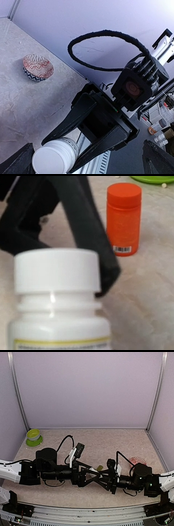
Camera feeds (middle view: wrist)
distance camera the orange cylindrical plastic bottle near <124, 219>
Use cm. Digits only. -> 40.4
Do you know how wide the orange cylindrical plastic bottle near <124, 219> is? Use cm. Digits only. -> 5.2
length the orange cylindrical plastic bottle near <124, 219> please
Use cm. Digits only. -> 11.6
